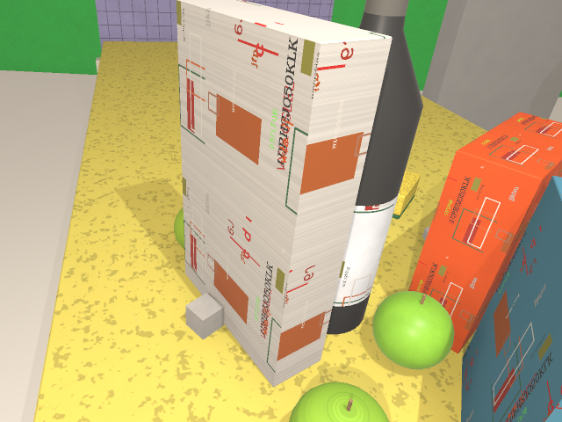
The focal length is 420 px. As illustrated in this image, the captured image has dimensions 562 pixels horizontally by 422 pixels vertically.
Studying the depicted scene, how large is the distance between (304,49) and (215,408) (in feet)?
0.95

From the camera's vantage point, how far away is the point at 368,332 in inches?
17.56

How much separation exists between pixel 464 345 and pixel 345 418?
21.4 centimetres

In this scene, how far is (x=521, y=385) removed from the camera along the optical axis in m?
0.27

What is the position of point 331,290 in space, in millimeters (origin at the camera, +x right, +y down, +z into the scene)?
(41, 66, 356)

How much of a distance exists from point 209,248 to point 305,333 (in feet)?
0.41

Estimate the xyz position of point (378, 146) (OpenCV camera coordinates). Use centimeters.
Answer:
(7.3, -4.9, 32.8)

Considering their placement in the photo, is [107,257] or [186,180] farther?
[107,257]

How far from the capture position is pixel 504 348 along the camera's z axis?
317 mm

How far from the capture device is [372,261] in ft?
1.31

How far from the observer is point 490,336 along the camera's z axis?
36.0cm

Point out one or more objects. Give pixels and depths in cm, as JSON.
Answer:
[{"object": "box", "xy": [272, 166], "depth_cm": 28.8}, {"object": "block", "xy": [205, 316], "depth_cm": 40.5}]

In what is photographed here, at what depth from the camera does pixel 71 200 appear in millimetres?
1933

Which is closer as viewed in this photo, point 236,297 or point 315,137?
point 315,137

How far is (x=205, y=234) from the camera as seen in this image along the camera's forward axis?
411 mm

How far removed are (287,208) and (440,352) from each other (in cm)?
20.6

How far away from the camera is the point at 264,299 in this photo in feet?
1.14

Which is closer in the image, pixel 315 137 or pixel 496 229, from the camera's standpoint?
pixel 315 137
